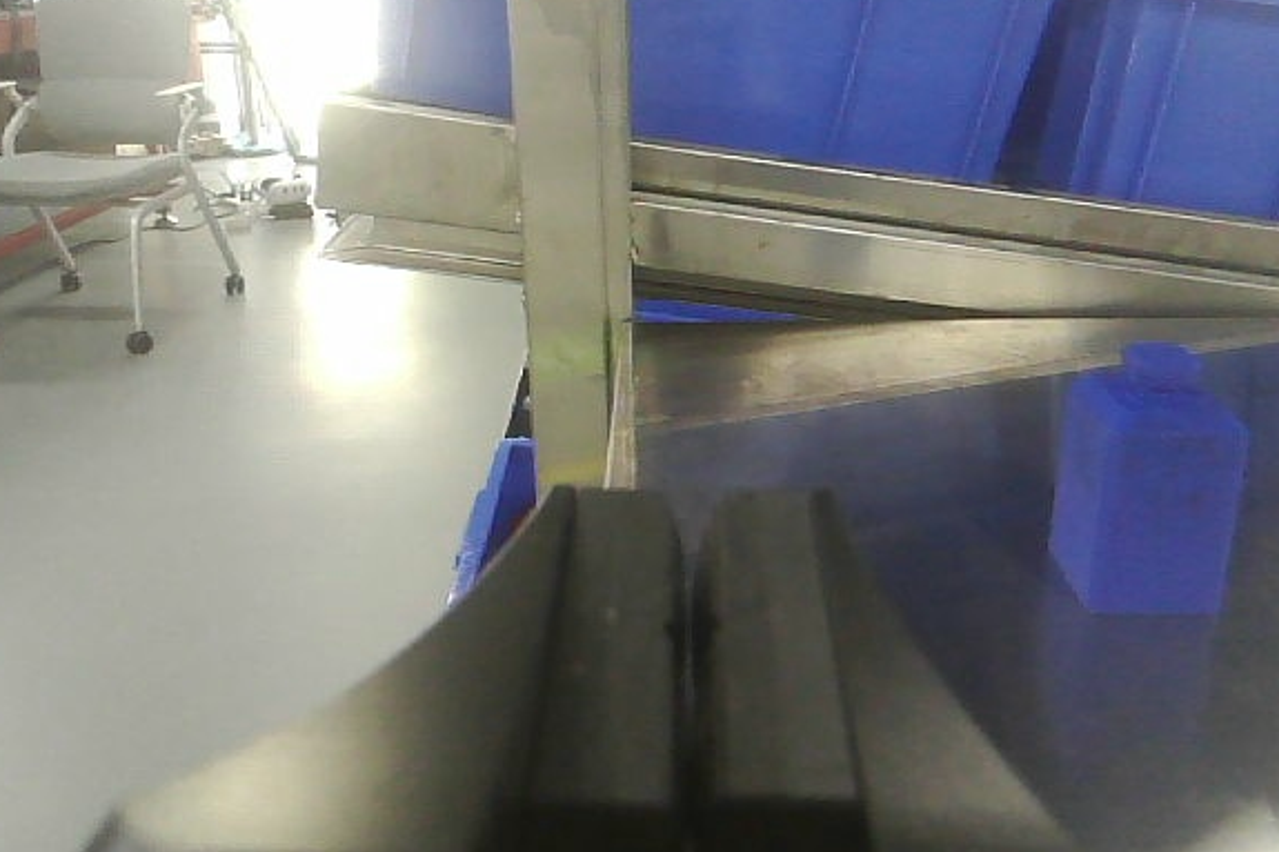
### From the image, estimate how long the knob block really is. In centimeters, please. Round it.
9 cm

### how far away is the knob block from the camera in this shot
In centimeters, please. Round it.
36 cm

